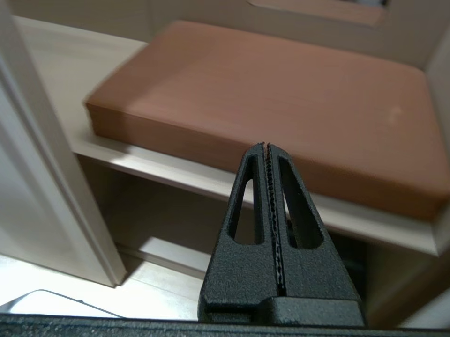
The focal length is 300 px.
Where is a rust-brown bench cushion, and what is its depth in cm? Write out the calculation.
Location: (272, 98)
Edges: (120, 67), (444, 150)
Size in pixels = √((444 - 120)² + (150 - 67)²) = 334 px
Physical size ≈ 64.3 cm
Distance from the camera = focal length × physical size / size in pixels = 300 × 64.3 / 334 = 57.8 cm
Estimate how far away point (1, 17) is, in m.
0.341
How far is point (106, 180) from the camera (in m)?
0.812
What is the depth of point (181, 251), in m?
0.822
